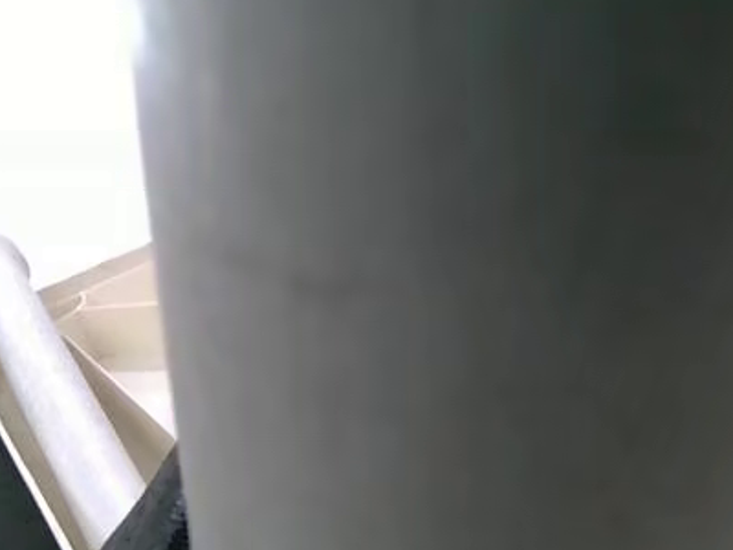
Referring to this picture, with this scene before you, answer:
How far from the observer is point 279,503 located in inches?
2.12

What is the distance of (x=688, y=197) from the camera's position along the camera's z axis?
4.2 centimetres

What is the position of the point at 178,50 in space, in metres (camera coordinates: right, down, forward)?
(-0.012, -0.014, 0.048)

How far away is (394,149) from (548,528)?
0.089 ft

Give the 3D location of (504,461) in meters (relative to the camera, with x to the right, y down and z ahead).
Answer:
(0.009, 0.012, 0.048)

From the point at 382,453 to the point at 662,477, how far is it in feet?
0.06

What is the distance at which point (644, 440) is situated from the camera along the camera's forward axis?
0.05m

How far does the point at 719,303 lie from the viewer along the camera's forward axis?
1.75 inches

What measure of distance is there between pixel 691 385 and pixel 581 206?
0.01 metres

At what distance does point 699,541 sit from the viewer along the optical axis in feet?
0.17

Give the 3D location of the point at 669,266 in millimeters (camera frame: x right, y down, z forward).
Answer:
(17, 0, 44)

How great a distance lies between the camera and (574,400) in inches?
1.82

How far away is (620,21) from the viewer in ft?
0.13

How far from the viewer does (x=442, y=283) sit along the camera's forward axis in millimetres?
45

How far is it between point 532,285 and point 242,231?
1.9cm

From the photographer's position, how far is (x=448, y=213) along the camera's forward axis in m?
0.04

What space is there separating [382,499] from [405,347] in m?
0.01
